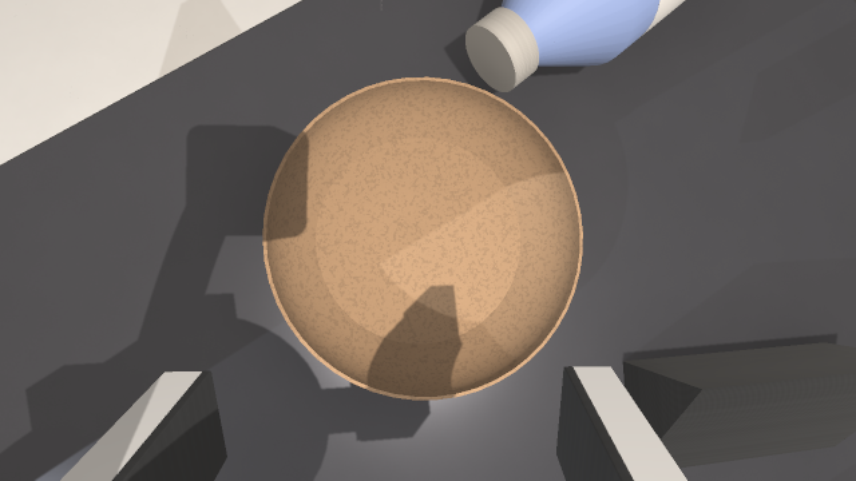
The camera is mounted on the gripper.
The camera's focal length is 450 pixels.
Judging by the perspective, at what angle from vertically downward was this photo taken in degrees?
10

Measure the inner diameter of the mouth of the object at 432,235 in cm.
12.6

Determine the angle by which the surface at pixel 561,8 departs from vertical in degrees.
56

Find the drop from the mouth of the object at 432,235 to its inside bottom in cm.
2.7

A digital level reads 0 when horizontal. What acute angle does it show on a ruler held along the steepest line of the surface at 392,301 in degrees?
0

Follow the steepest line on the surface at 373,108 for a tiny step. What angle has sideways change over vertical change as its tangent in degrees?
28

